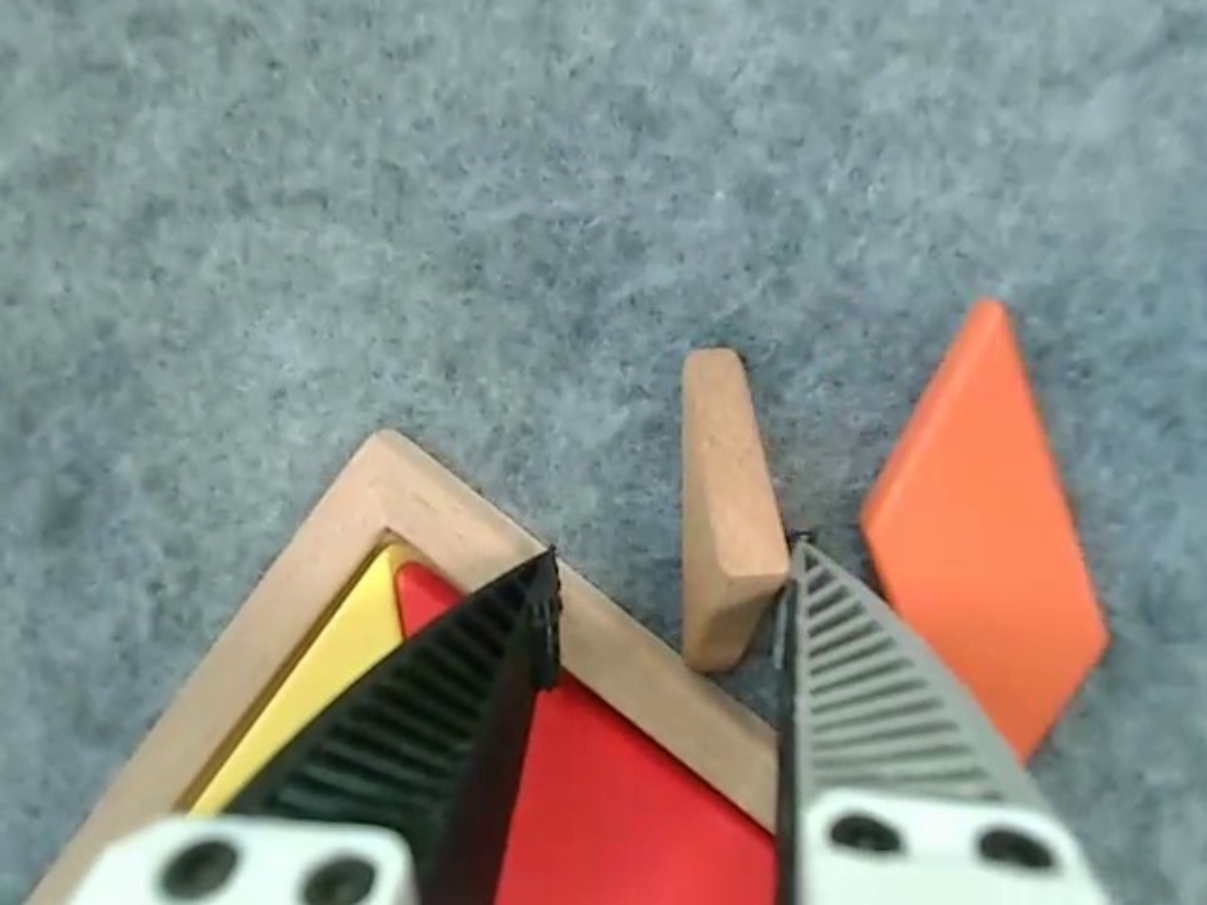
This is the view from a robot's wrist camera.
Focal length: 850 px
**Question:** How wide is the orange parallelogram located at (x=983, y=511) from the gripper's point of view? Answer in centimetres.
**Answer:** It's about 2.5 centimetres across.

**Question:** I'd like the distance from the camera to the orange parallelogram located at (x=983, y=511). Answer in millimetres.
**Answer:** 110 millimetres, roughly.

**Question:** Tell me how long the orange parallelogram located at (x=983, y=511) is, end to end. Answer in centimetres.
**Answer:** 5.0 centimetres, roughly.

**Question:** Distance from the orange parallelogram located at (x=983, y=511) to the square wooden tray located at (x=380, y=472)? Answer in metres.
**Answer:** Roughly 0.081 metres.

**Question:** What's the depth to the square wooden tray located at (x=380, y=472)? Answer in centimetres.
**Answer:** The square wooden tray located at (x=380, y=472) sits about 12.1 centimetres away.

